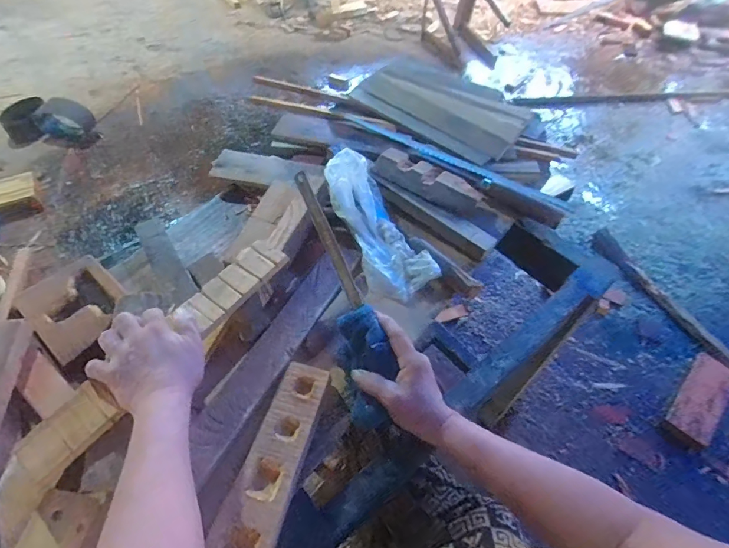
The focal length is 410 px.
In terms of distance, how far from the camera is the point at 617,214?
172.1cm

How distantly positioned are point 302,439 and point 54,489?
24.1 centimetres

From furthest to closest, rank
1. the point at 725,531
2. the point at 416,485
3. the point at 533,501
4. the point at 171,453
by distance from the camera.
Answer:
1. the point at 725,531
2. the point at 416,485
3. the point at 533,501
4. the point at 171,453

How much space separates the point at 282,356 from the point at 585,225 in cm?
156.8

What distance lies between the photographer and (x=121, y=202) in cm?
170.8

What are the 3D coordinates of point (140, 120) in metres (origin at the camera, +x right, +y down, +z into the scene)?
(-1.132, -0.777, 2.070)

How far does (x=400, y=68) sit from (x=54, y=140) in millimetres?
1867

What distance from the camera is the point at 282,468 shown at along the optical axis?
1.351 feet

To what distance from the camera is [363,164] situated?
61.1cm

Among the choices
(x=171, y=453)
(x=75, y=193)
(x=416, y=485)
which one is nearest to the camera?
(x=171, y=453)

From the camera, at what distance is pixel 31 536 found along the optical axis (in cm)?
37.1

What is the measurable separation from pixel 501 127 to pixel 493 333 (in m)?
0.767

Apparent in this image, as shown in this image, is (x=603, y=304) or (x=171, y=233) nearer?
(x=171, y=233)

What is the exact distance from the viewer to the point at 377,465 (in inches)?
20.63

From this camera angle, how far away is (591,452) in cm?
112.6

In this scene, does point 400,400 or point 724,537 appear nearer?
point 400,400

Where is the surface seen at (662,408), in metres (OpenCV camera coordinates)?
(0.867, 0.391, 1.192)

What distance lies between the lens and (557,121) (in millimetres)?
2271

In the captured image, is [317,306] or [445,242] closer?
[317,306]

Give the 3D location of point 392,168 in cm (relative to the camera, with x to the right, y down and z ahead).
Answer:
(4.6, -17.4, 67.2)

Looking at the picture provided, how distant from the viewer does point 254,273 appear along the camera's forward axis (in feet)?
1.650

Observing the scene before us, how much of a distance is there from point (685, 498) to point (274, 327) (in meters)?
1.215

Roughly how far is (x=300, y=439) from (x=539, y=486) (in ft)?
0.790
